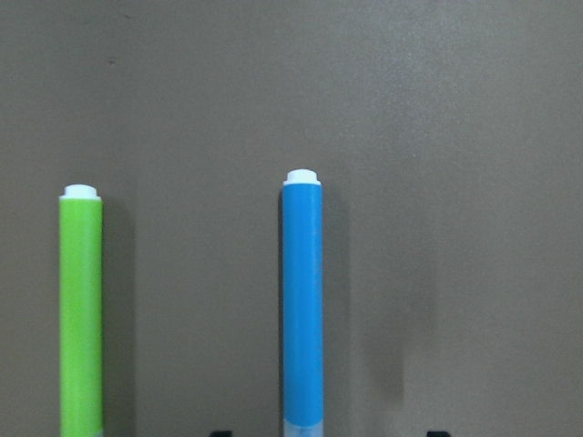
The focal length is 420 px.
1. Please report the distance between the lens and the spot at (x=66, y=277). In cm, please. Roughly is fine.
Depth: 16 cm.
2. how far apart the spot at (x=382, y=203) and the spot at (x=568, y=113)
In cm, please. Roughly is fine.
Estimated: 9 cm.
3. Could you tell me how far apart the spot at (x=438, y=396) and the spot at (x=66, y=277) really are in cm? Roughly is fine.
roughly 15 cm
4. What is the distance between the spot at (x=287, y=156) and the spot at (x=528, y=60), measured point to point in cm? Roughly is fine.
I'd say 11 cm.
5. what is distance of the spot at (x=438, y=396) to the camera
In cm, please. Roughly is fine.
I'd say 17 cm.
6. Estimate how far from the lens the spot at (x=437, y=206) is. In cm, please. Roughly is fine.
About 18 cm from the camera.
7. For this image, is the spot at (x=528, y=60) less than 23 cm away from the camera? True or false?
True
